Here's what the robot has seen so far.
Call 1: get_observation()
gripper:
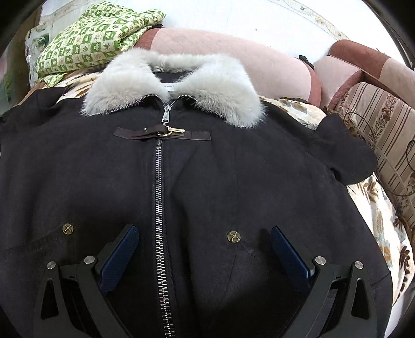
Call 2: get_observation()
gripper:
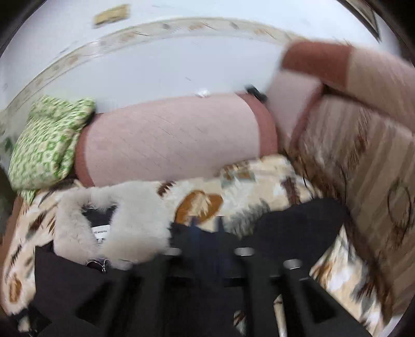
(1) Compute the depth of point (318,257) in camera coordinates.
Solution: About 25.6 cm from the camera.
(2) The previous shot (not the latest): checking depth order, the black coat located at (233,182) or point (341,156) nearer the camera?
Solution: The black coat located at (233,182) is nearer.
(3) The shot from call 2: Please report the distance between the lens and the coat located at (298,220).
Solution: Maybe 30.1 cm.
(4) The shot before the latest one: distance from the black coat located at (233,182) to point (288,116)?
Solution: 21.2 cm
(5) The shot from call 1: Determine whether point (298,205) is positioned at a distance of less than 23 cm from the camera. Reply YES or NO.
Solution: YES
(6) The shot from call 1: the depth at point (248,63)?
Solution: Around 42.8 cm.
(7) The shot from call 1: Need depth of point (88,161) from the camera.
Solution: Roughly 12.9 cm from the viewpoint.
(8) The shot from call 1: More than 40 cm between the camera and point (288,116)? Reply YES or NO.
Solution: NO
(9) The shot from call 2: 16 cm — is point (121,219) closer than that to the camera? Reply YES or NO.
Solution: NO
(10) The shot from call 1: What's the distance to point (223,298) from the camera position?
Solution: Somewhere near 7.0 cm.
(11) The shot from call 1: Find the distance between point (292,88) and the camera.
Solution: 47.0 cm.
